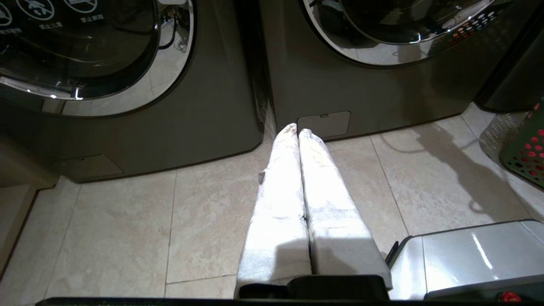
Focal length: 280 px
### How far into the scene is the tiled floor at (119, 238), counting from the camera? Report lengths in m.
Approx. 0.831 m

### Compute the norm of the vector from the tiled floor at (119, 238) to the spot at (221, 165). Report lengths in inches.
Approx. 15.0 in

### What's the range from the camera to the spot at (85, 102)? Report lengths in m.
Approx. 0.645 m

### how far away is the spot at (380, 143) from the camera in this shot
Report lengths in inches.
Approx. 35.6 in

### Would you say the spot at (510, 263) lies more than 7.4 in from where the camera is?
Yes

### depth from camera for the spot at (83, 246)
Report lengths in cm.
Approx. 83.1 cm

